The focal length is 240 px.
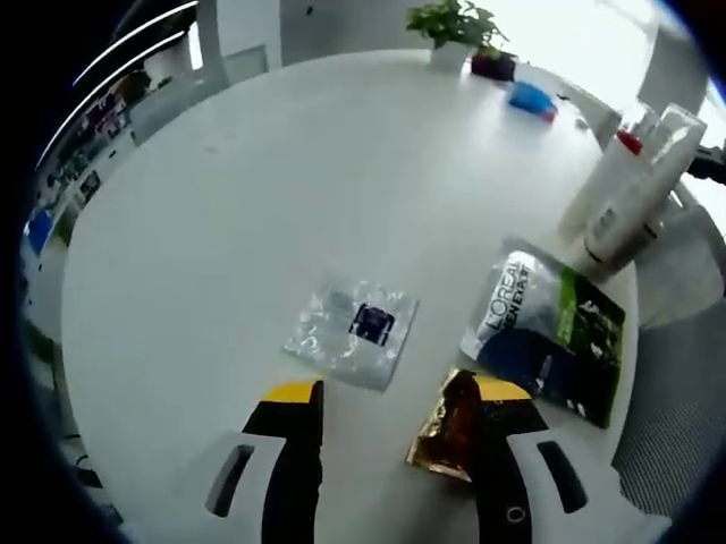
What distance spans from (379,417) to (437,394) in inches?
1.36

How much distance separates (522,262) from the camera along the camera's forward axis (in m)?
0.17

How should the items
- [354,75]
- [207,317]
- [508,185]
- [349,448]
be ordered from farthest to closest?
[354,75], [508,185], [207,317], [349,448]

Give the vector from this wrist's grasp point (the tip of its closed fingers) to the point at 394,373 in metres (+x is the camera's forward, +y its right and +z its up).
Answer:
(0.003, 0.007, -0.002)

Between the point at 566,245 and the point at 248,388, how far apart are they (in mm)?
282

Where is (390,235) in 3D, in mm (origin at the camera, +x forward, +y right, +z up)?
(175, 3, 32)

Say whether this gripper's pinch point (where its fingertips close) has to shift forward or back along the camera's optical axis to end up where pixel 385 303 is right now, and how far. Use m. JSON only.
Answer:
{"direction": "forward", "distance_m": 0.024}

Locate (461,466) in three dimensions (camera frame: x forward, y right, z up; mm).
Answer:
(100, 42, -105)

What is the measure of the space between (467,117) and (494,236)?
0.891ft

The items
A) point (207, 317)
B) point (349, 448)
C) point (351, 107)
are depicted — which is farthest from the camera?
point (351, 107)

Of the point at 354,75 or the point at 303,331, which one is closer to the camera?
the point at 303,331

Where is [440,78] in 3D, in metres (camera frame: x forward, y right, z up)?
(0.477, 0.147, 0.548)

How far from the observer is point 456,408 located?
0.381 ft

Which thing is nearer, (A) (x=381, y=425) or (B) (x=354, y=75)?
(A) (x=381, y=425)

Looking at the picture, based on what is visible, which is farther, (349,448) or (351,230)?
(351,230)

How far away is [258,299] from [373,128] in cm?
24.7

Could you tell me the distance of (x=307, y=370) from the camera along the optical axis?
0.12 m

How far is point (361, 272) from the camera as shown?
6.23 inches

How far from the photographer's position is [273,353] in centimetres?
12.8

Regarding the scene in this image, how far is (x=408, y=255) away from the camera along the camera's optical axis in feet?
0.55

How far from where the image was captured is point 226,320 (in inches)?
5.28

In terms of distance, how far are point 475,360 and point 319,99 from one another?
0.46 m

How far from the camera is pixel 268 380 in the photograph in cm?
11.9

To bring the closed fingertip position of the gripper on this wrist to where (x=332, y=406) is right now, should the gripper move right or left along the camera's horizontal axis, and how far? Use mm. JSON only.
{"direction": "left", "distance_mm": 27}

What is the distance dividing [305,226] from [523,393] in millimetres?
176

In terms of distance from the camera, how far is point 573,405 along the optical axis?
4.43 inches

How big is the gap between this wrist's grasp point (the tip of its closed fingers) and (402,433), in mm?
37
